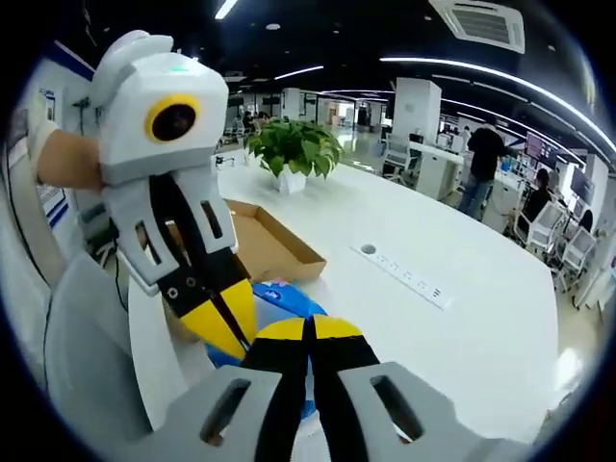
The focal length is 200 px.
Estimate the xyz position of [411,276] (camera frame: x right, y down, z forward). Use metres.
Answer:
(0.240, 0.115, 0.421)

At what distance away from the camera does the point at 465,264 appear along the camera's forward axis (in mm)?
446

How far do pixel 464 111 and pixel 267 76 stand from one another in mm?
6321

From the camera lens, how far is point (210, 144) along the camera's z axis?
103 millimetres

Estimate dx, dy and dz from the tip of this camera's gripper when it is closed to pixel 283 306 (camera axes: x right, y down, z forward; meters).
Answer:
(-0.029, -0.001, 0.004)

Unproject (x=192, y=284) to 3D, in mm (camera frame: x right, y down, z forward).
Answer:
(-62, 30, 92)

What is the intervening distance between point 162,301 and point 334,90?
6823 mm

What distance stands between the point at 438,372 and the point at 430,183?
118.08 inches

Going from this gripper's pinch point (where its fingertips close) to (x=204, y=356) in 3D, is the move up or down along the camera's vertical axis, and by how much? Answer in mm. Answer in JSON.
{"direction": "down", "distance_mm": 156}

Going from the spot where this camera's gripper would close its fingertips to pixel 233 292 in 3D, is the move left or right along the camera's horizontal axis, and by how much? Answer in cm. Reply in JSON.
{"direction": "left", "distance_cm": 5.4}

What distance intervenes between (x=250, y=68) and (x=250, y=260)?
20.463ft

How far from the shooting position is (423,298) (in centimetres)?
36.3

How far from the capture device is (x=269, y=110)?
5.962m

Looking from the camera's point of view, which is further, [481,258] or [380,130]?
[380,130]

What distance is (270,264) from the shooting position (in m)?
0.380

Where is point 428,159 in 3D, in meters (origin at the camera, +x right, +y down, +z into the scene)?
(1.759, -1.003, 2.473)

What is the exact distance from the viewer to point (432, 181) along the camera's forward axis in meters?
2.548

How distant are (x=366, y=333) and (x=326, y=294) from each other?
0.114m

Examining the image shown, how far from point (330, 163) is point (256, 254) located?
1.622 ft

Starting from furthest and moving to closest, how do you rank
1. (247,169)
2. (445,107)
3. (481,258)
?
(445,107)
(247,169)
(481,258)

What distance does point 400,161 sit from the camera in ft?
9.469

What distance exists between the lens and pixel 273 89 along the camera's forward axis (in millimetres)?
5627

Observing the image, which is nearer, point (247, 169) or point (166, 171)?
point (166, 171)

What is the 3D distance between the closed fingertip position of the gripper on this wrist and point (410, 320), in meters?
0.292

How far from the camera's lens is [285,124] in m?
0.646

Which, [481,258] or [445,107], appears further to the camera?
[445,107]

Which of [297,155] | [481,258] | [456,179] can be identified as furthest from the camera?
[456,179]
